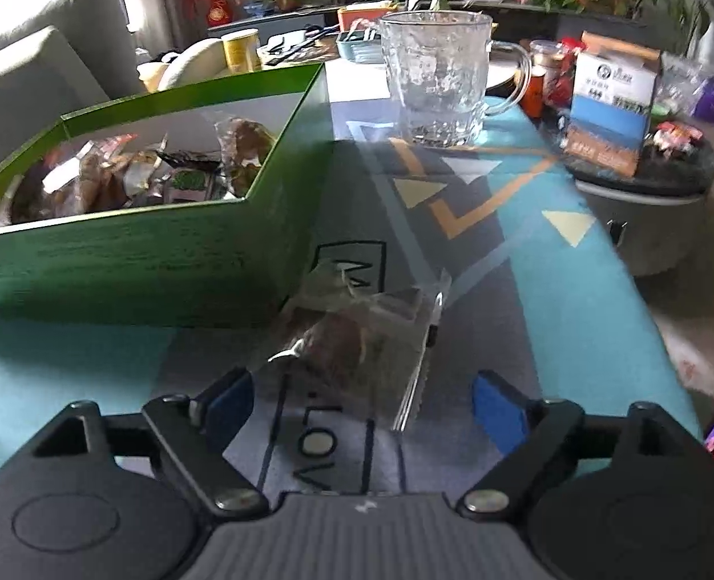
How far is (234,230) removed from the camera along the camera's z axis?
0.16 m

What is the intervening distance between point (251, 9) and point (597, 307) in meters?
2.57

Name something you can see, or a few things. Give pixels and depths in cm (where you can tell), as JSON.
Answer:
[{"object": "clear-wrapped brown pastry", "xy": [353, 338]}, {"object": "snack box", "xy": [130, 261], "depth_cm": 17.2}]

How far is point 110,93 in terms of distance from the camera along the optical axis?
61.2cm

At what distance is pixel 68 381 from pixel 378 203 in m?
0.21

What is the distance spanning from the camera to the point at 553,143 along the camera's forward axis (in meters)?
0.72

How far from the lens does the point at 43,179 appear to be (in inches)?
8.20

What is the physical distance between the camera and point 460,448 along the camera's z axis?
0.14 m

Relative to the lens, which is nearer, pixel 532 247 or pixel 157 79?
pixel 532 247

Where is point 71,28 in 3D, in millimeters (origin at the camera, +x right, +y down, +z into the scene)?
(-472, -423, 477)

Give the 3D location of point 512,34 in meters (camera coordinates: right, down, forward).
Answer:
(0.912, -1.490, 2.040)

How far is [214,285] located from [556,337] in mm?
152

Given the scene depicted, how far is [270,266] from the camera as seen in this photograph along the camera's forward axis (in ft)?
0.57

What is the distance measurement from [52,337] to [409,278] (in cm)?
20.9

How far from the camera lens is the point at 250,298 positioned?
0.18 metres

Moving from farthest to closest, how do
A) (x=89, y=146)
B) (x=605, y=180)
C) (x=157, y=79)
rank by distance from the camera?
(x=157, y=79), (x=605, y=180), (x=89, y=146)

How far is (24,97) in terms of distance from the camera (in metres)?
0.47

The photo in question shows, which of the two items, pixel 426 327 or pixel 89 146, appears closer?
pixel 426 327
